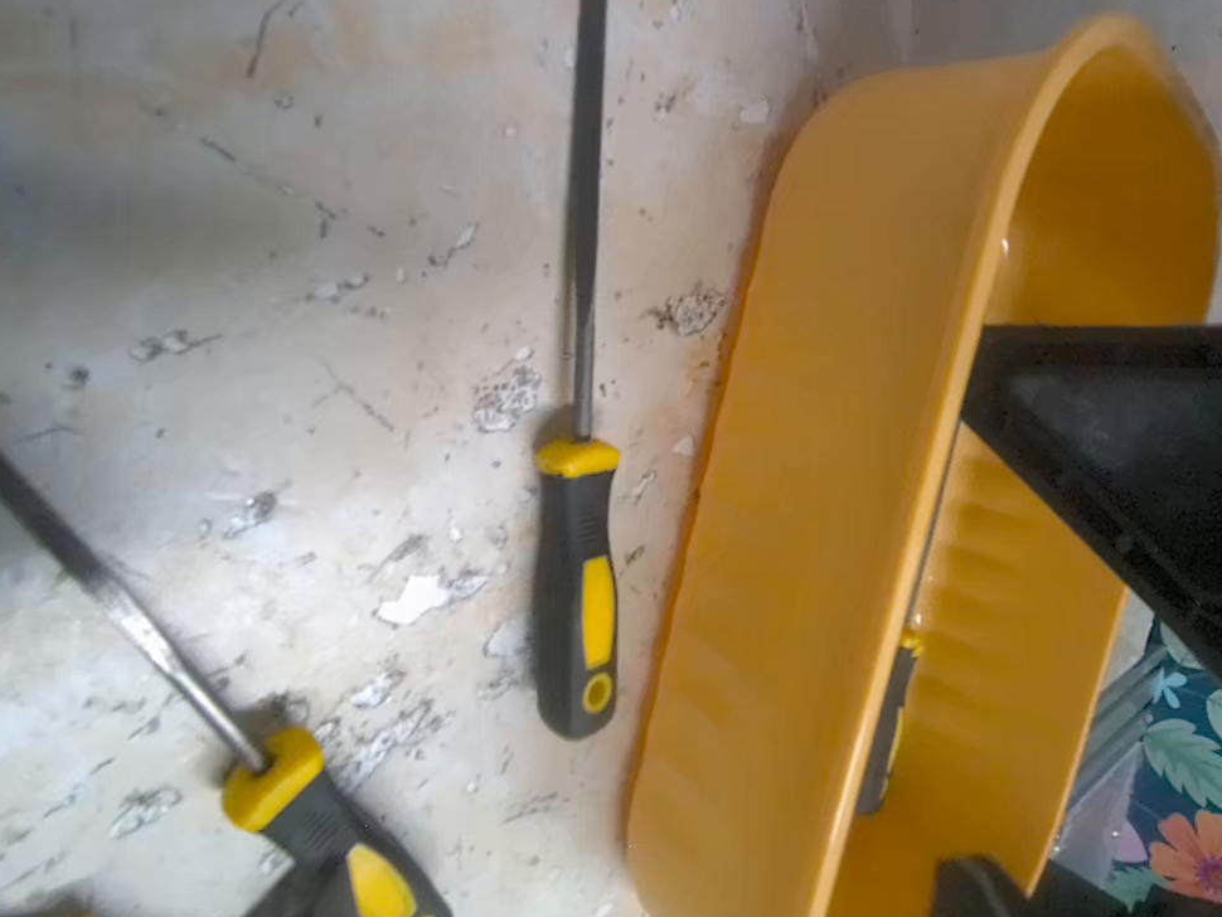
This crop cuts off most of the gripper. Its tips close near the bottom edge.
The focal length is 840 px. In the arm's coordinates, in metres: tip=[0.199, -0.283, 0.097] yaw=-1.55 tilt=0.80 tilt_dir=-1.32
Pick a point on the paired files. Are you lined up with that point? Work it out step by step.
Paired files: pixel (286, 787)
Where the gripper would land if lowered vertically: (324, 616)
Error right in the picture ≈ -0.014 m
Error up in the picture ≈ -0.021 m
Picture right, in the arm's axes = (cos(yaw), sin(yaw)) = (cos(-1.55), sin(-1.55)) = (0.021, -1.000)
Picture up, in the arm's axes = (-sin(yaw), cos(yaw)) = (1.000, 0.021)
Move = error right × picture right + error up × picture up = -0.014 × (0.021, -1.000) + (-0.021) × (1.000, 0.021) = (-0.021, 0.014) m
Target = tip + move = (0.199, -0.283) + (-0.021, 0.014) = (0.178, -0.269) m
Length of the move = √((-0.021)² + 0.014²) = 0.025 m
Lined up (within 0.02 m)? 0.025 ≥ 0.02, so no
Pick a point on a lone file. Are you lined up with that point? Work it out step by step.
Lone file: pixel (577, 578)
Where the gripper would land if lowered vertically: (324, 616)
Error right in the picture ≈ 0.046 m
Error up in the picture ≈ -0.005 m, after correcting for the viewing angle (in raw pixels, the point is above the landing spot)
Picture right, in the arm's axes = (cos(yaw), sin(yaw)) = (cos(-1.55), sin(-1.55)) = (0.021, -1.000)
Picture up, in the arm's axes = (-sin(yaw), cos(yaw)) = (1.000, 0.021)
Move = error right × picture right + error up × picture up = 0.046 × (0.021, -1.000) + (-0.005) × (1.000, 0.021) = (-0.004, -0.046) m
Target = tip + move = (0.199, -0.283) + (-0.004, -0.046) = (0.195, -0.329) m
Length of the move = √((-0.004)² + (-0.046)²) = 0.046 m
Lined up (within 0.02 m)? 0.046 ≥ 0.02, so no
